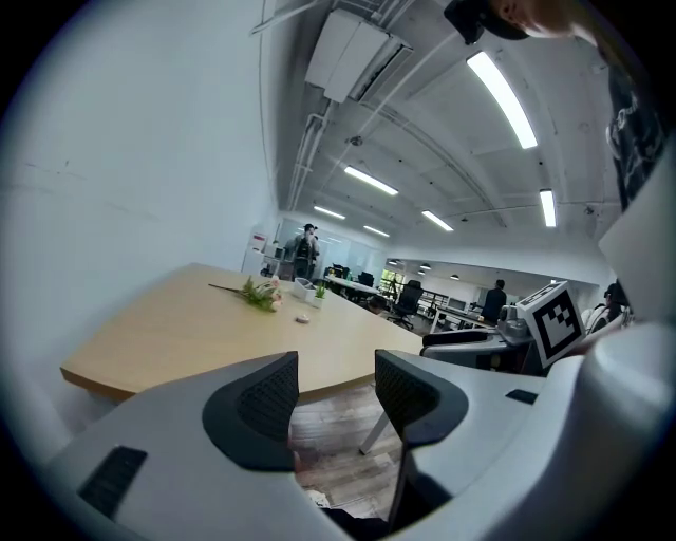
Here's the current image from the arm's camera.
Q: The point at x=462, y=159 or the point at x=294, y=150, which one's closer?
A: The point at x=462, y=159.
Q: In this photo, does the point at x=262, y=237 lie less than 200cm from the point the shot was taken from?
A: No.
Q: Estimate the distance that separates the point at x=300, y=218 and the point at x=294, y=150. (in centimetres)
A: 242cm.
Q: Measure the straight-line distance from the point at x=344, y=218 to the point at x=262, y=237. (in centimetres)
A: 349cm.
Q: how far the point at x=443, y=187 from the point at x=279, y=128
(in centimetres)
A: 383cm.
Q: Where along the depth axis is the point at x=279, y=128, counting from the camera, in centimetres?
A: 183cm.
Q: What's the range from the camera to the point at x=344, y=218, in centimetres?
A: 550cm.
